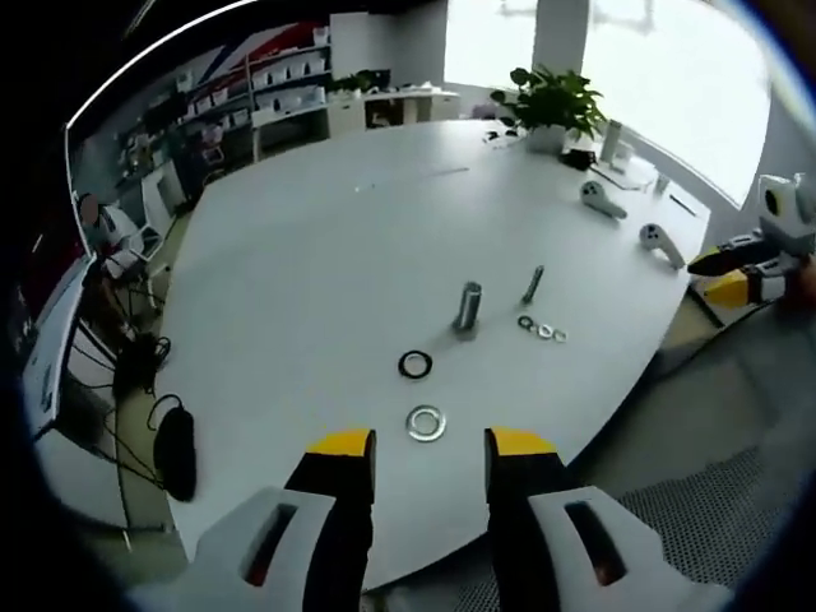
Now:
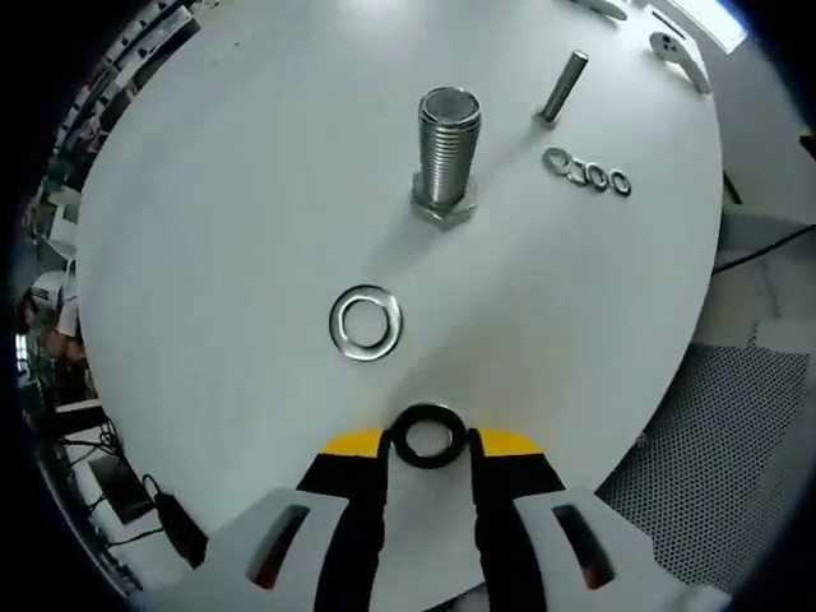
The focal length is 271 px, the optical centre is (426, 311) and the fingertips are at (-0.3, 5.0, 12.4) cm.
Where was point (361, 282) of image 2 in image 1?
[418, 350]
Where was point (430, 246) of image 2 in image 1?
[453, 346]
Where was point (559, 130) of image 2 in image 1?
[531, 306]
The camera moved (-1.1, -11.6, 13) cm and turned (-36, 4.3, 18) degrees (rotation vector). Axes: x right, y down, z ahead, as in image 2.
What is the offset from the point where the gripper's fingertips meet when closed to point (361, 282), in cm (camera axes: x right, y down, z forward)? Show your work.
Same point in image 1: (418, 350)
Lens distortion: small
With the camera's turn undone = (418, 350) rotated by (36, -4.3, -18) degrees = (379, 175)
Shift in y = 175 − 282 = -107 px
Pixels from centre = 175 − 311 = -136 px
Depth = (focal length × move down − pixels from centre × move ahead) / shift = (271 × (-11.6) − (-136) × 13) / (-107) = (-3143.6 − (-1768)) / (-107) = -1375.6 / (-107) = 12.9 cm
Right of the camera = (x − centre x) × depth / focal length = (361 − 426) × 12.9 / 271 = -3.1 cm
Down from the camera = (y − centre y) × depth / focal length = (282 − 311) × 12.9 / 271 = -1.4 cm
From the fingertips = (right, down, depth) − fingertips = (-3.1, -1.4, 12.9) − (-0.3, 5.0, 12.4) = (-2.8, -6.4, 0.5) cm
If I closed now, would that point be between the fingertips? no
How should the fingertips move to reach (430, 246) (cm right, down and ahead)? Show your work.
Same point in image 1: (453, 346)
Lens distortion: small
With the camera's turn undone = (453, 346) rotated by (36, -4.3, -18) degrees = (415, 158)
Shift in y = 158 − 246 = -88 px
Pixels from centre = 158 − 311 = -153 px
Depth = (focal length × move down − pixels from centre × move ahead) / shift = (271 × (-11.6) − (-153) × 13) / (-88) = (-3143.6 − (-1989)) / (-88) = -1154.6 / (-88) = 13.1 cm
Right of the camera = (x − centre x) × depth / focal length = (430 − 426) × 13.1 / 271 = 0.2 cm
Down from the camera = (y − centre y) × depth / focal length = (246 − 311) × 13.1 / 271 = -3.1 cm
From the fingertips = (right, down, depth) − fingertips = (0.2, -3.1, 13.1) − (-0.3, 5.0, 12.4) = (0.5, -8.1, 0.7) cm
If I closed now, would that point be between the fingertips? no
